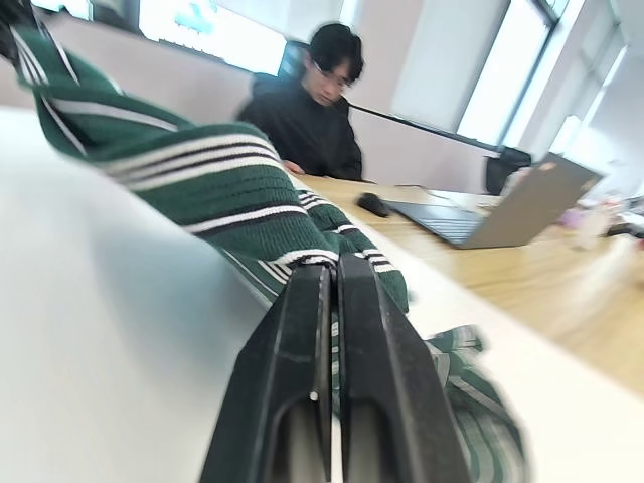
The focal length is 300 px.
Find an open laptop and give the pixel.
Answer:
[513,206]

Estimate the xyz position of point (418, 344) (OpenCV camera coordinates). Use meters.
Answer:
(0.019, 0.018, 0.061)

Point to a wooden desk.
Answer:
[565, 293]

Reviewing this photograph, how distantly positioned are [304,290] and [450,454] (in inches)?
1.65

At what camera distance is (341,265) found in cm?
8.4

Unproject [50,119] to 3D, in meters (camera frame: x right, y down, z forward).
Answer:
(-0.145, -0.071, 0.159)

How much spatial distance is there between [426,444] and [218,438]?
0.033 metres

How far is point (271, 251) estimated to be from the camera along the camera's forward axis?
0.103 meters

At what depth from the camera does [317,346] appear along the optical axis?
0.060m

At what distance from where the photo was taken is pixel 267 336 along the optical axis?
63mm

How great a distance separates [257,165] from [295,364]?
90mm

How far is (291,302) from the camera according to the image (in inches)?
2.71

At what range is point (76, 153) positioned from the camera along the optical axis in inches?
6.11

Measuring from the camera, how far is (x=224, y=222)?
11.8 cm

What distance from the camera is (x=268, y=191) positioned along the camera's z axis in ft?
0.386
